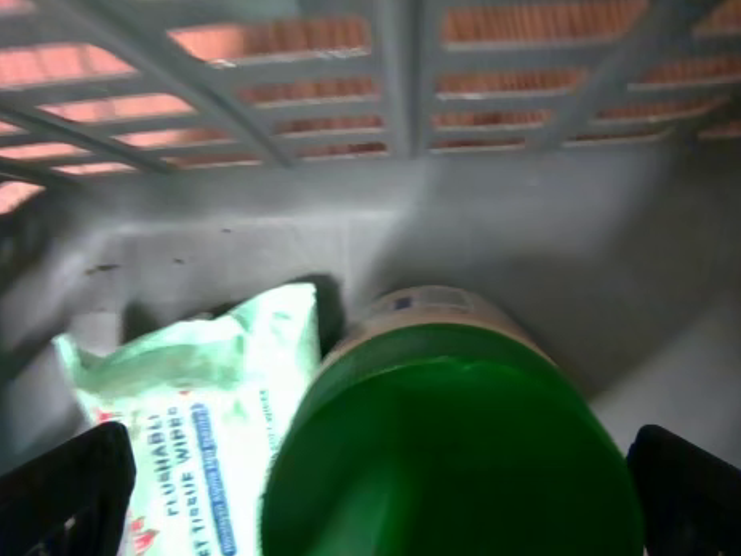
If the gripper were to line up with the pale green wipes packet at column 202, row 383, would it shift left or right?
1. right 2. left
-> 2. left
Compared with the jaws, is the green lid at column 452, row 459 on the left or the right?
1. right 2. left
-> 1. right
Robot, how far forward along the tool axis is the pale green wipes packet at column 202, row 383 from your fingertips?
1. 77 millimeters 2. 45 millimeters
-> 2. 45 millimeters
